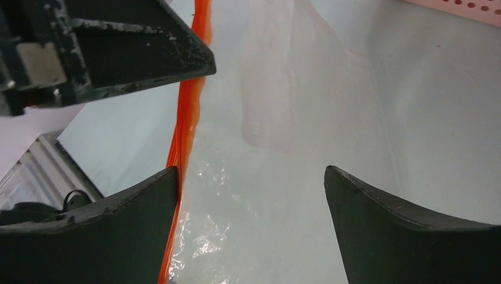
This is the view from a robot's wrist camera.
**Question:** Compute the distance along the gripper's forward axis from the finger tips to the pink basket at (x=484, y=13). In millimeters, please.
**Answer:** The pink basket at (x=484, y=13): 240 millimeters.

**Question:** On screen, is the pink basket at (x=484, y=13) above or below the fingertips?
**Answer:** The pink basket at (x=484, y=13) appears above the fingertips in the picture.

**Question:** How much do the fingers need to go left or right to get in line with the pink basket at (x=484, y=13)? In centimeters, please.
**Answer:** Looks like 28.6 centimeters right.

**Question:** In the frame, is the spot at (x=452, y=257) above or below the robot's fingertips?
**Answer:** In the frame, the spot at (x=452, y=257) is below the robot's fingertips.

